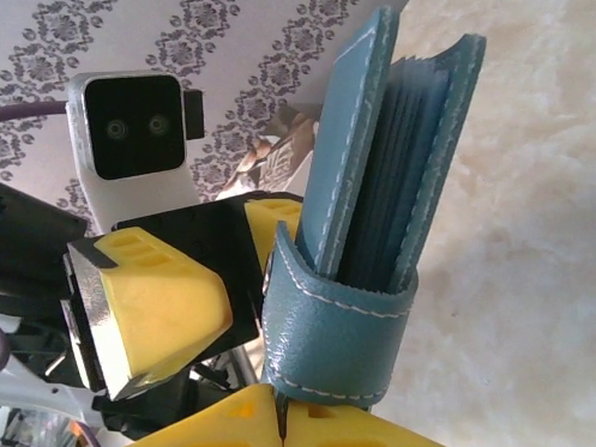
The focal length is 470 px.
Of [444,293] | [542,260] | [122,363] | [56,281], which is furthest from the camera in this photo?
[444,293]

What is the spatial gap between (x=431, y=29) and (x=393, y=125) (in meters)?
0.566

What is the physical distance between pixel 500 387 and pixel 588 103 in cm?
22.2

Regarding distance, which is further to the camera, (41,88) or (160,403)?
(41,88)

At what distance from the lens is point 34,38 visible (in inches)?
22.24

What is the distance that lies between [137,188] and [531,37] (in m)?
0.400

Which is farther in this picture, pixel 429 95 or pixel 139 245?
pixel 139 245

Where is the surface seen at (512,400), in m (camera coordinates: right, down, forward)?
(0.136, 0.113, 0.301)

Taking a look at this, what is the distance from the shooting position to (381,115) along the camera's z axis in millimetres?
76

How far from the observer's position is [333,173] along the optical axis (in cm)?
7.6

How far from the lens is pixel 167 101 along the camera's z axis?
20.3cm

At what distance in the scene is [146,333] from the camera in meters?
0.131

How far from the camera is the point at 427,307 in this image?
0.386 metres

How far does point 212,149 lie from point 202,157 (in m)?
0.020

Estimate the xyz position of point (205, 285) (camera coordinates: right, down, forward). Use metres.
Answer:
(-0.026, 0.018, 0.132)

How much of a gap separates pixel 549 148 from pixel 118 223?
327 mm

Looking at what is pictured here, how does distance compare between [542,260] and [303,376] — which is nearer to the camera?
[303,376]

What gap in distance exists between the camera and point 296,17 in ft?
2.212

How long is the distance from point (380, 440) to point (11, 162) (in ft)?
2.103

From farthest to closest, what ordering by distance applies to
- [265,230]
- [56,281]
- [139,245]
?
1. [56,281]
2. [265,230]
3. [139,245]

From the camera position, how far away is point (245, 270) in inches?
8.60

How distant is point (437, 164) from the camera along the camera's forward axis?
0.075 m

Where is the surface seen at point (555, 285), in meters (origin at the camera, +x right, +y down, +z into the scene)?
(0.170, 0.041, 0.316)
